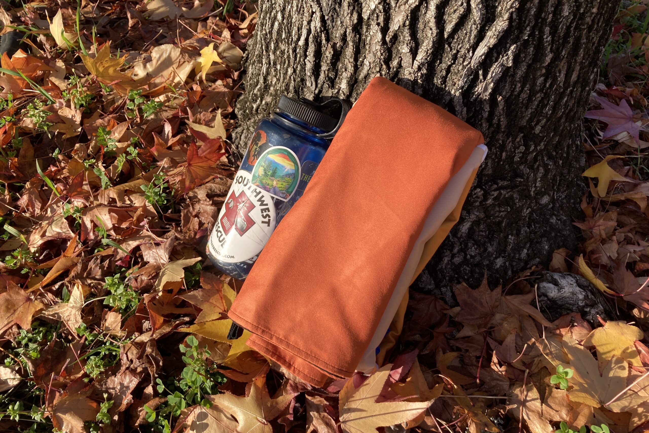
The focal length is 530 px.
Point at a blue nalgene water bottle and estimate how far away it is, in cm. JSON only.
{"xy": [272, 178], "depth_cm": 58.2}
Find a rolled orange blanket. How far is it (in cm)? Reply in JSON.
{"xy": [350, 233], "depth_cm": 51.8}
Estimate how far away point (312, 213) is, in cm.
52.6
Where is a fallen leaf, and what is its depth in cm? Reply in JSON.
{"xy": [591, 375], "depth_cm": 54.6}
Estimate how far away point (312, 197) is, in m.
0.530
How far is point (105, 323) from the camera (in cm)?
65.1
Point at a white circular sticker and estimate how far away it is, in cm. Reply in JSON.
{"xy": [242, 222], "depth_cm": 59.4}
